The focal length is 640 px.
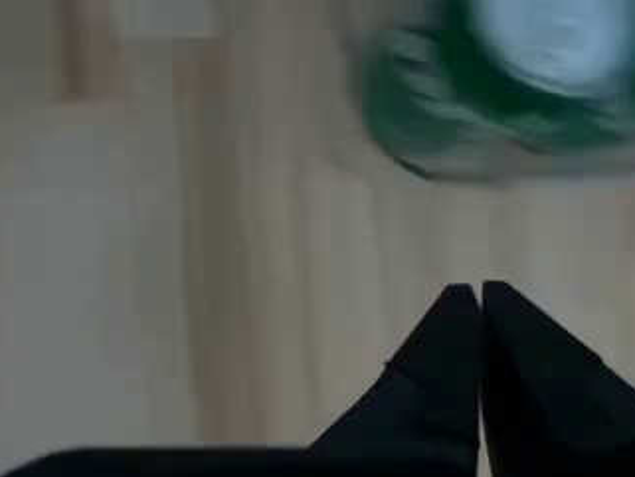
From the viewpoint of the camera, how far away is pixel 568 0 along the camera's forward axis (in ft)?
0.555

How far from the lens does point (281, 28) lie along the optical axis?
28.2cm

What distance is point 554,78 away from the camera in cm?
16.9

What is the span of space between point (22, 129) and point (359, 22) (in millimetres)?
146

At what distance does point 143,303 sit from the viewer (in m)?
0.274

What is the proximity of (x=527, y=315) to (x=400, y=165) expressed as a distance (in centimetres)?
21.0

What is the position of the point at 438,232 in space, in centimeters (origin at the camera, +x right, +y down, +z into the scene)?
(5.7, -0.3, 29.6)

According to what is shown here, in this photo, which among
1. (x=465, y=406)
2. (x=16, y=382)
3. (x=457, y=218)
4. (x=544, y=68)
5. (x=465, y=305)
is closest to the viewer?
(x=465, y=406)

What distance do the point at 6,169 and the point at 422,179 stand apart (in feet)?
0.560

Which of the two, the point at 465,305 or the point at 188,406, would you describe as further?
the point at 188,406

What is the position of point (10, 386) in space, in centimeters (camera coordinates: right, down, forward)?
(-11.6, 5.6, 26.6)

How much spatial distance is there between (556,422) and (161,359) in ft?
0.766

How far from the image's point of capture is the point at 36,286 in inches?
10.52

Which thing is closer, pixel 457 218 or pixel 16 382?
pixel 16 382

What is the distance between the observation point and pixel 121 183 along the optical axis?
10.70 inches

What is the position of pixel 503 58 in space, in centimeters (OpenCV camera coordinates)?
(5.1, -4.9, 16.8)

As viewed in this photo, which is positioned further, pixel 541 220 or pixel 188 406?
pixel 541 220

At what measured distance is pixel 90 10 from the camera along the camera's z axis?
0.268m

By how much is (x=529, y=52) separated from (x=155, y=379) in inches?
7.69

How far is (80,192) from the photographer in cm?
26.9

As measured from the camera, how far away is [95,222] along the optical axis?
271 millimetres

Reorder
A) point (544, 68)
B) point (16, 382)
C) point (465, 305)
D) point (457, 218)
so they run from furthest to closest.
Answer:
point (457, 218) > point (16, 382) > point (544, 68) > point (465, 305)

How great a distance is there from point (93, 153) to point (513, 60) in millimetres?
175
